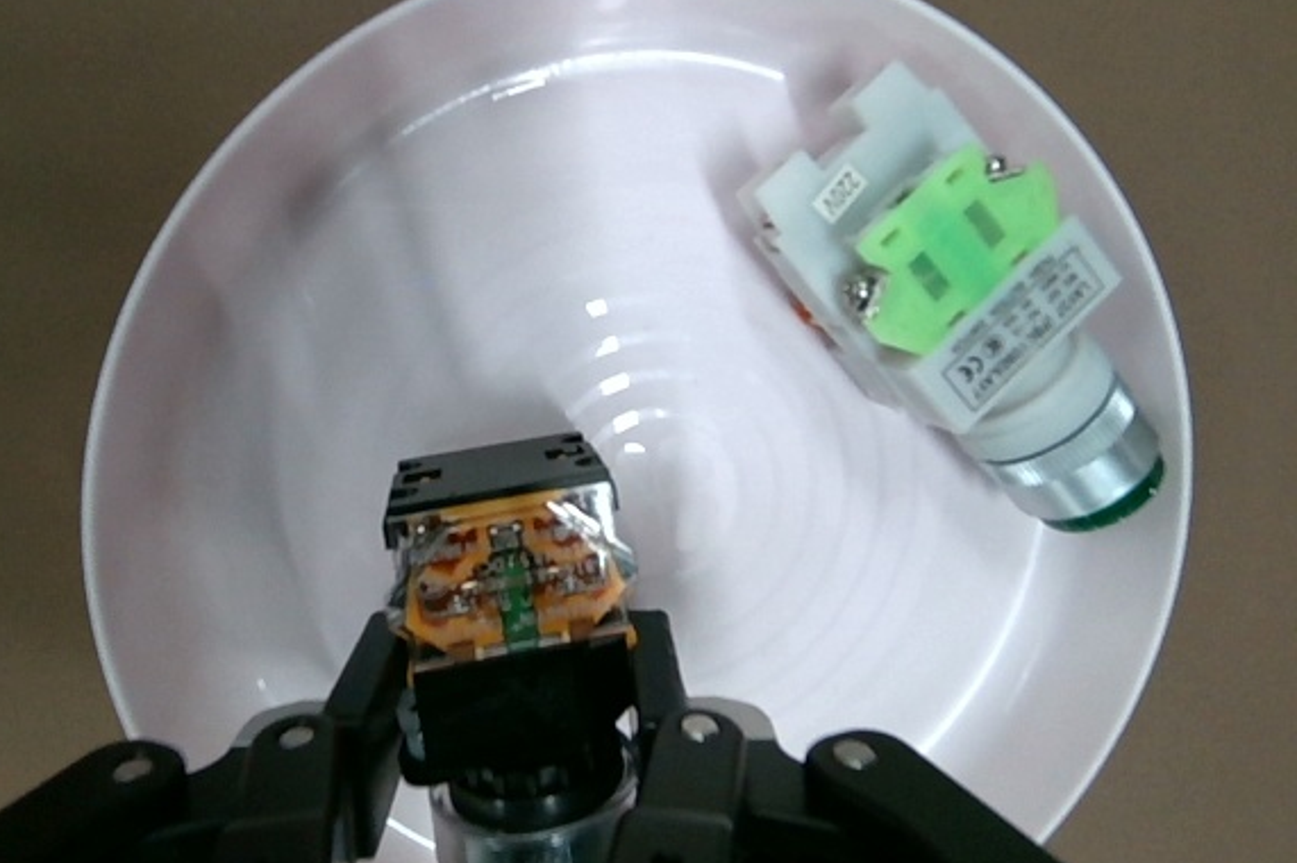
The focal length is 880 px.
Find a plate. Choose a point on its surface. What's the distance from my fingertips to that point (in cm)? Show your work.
Where the fingertips would meet: pixel (517, 657), depth ≈ 16.4 cm
Plate: pixel (471, 232), depth ≈ 14.8 cm
Ahead = object depth − fingertip depth = 14.8 − 16.4 = -1.6 cm
Right of the fingertips ≈ -0.7 cm
Down from the fingertips ≈ -7.7 cm
Straight-line distance = √(ahead² + right² + down²) = √((-1.6)² + (-0.7)² + (-7.7)²) = 7.9 cm
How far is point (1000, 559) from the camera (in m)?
0.17
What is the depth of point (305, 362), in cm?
14.6
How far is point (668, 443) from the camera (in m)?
0.16
